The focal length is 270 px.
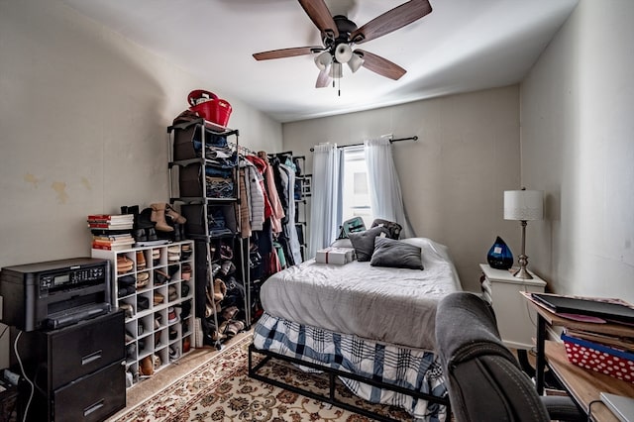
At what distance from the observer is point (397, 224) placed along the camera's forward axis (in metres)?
3.46

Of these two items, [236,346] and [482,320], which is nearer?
[482,320]

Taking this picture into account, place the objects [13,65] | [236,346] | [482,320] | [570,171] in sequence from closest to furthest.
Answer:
[482,320]
[13,65]
[570,171]
[236,346]

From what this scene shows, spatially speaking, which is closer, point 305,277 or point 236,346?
point 305,277

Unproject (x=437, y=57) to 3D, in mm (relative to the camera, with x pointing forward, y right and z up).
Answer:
(2562, 1145, 1456)

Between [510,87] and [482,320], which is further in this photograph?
[510,87]

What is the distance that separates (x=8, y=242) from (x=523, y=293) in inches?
113

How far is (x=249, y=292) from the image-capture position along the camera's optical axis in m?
2.93

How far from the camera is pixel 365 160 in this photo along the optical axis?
3.90 meters

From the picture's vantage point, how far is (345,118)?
4.04m

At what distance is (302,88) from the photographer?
3189 mm

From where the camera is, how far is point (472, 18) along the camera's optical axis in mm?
2006

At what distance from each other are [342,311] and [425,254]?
4.60 ft

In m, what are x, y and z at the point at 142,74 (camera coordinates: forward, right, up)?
(2.37, -1.54, 1.20)

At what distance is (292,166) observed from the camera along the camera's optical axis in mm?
3775

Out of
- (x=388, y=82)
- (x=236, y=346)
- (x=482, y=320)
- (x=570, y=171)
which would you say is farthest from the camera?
(x=388, y=82)

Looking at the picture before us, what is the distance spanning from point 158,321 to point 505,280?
9.73 feet

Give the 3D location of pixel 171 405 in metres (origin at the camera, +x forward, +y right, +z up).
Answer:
(1.74, -0.94, -1.26)

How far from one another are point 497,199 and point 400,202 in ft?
3.61

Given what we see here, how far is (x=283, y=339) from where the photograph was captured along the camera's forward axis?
6.68 ft

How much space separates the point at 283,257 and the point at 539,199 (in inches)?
107

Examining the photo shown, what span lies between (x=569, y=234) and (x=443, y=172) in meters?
1.57

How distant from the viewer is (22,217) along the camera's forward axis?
168 centimetres
